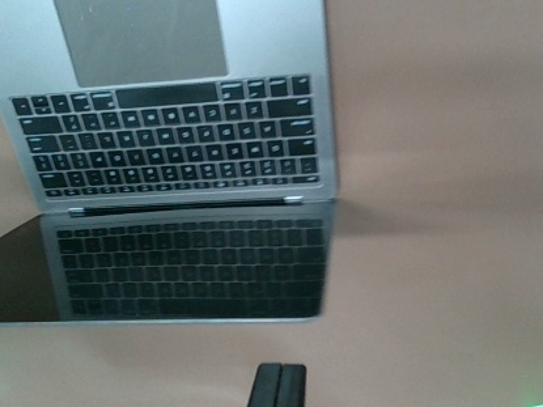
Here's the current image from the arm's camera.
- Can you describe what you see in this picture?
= An open silver laptop with black keys appears upside down on a plain pinkish-beige surface, with its dark screen reflecting the keyboard and a dark gripper tip at the bottom edge.
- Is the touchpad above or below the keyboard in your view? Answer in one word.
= Above
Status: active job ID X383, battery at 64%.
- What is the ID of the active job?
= The active job ID is X383.
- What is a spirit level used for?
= A spirit level is used to check whether a surface is perfectly horizontal or vertical.
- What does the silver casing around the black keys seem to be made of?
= It seems to be made of metal.
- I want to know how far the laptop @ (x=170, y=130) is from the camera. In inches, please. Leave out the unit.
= 18.5
